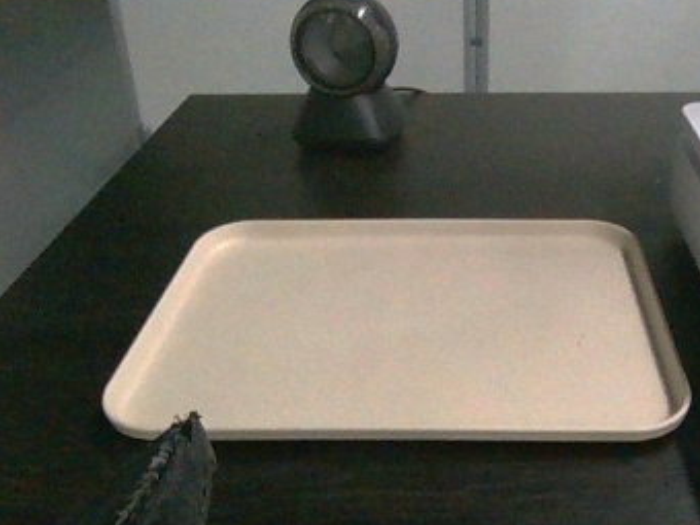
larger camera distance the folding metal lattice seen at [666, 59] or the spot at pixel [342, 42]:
Not in frame
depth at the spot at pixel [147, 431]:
42.9 cm
